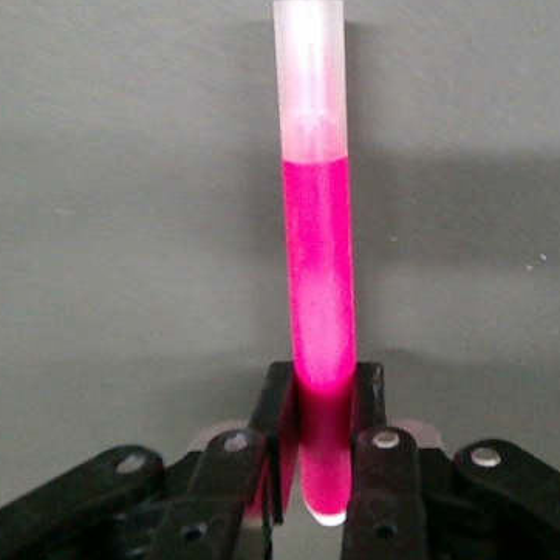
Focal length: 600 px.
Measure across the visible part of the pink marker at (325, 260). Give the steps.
True span: about 1.5 cm
Edges: (288, 262), (351, 260)
Span in pixels = sqrt((351 - 288)^2 + (262 - 260)^2) = 63 px
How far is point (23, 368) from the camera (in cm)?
17.6
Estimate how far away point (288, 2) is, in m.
0.129
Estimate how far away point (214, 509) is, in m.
0.091
